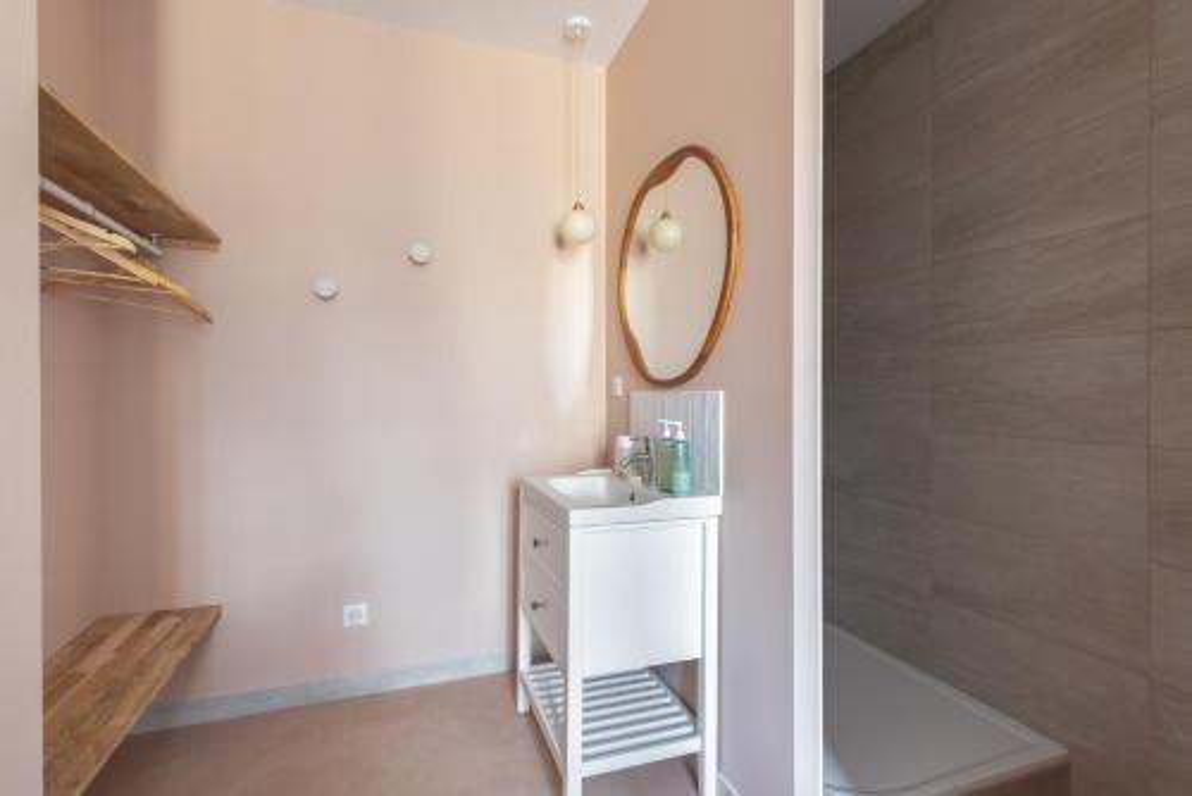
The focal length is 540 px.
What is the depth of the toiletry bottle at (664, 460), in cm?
174.9
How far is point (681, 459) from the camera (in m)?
1.68
